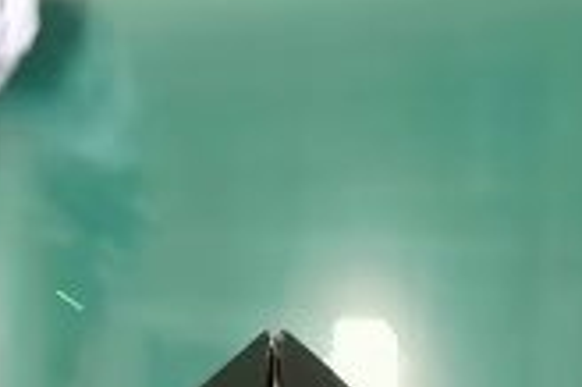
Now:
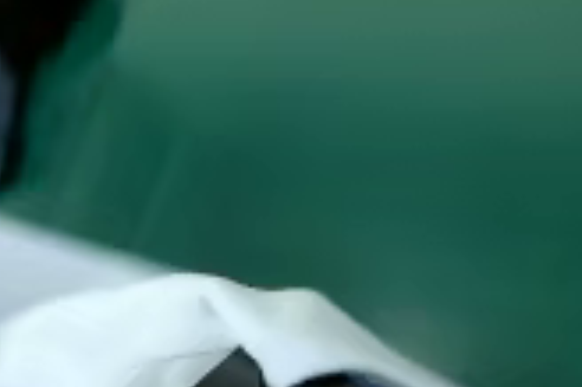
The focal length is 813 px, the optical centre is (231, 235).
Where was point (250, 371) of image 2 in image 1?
on the gripper
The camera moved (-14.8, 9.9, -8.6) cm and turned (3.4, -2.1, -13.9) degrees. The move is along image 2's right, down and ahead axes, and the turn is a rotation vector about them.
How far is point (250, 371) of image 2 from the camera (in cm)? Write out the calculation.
In image 1: it moves with the camera, so can't triangulate
Estimated depth ≈ 14.4 cm
